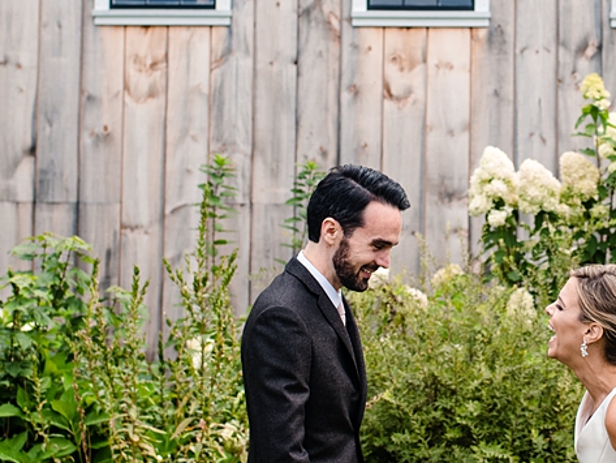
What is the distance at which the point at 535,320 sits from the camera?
5.58 metres

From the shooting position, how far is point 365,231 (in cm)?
346

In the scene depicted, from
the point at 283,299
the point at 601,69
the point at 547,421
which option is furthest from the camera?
the point at 601,69

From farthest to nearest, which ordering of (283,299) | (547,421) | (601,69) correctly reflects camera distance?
1. (601,69)
2. (547,421)
3. (283,299)

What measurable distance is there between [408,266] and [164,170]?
2080 millimetres

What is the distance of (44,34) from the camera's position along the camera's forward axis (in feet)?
31.8

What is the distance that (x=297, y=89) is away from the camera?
931 cm

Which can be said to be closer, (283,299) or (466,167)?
(283,299)

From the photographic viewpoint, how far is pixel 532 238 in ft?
24.1

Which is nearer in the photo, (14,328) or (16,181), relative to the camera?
(14,328)

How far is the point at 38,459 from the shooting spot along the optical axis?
5188 mm

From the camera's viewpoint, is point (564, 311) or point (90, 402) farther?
point (90, 402)

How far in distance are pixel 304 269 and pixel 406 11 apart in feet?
19.7

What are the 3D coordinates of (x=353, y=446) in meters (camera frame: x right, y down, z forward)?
(0.14, 0.65, 3.56)

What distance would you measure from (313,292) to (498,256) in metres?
3.71

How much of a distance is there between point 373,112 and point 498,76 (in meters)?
1.03

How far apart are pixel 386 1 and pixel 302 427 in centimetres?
640

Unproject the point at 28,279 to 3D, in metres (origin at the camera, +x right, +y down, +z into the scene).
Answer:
(-1.28, 0.22, 5.70)

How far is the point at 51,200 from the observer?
959cm

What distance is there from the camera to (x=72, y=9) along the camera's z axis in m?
9.68

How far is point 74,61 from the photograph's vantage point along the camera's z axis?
9646mm

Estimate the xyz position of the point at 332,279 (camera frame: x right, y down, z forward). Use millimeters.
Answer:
(79, 145, 3542)

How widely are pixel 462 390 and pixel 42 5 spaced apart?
19.5 ft
